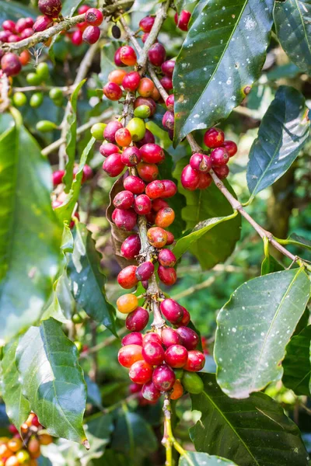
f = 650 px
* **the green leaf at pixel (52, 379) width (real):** 1.8 inches
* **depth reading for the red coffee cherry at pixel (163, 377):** 15.7 inches
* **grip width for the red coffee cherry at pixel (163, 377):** 0.5 inches
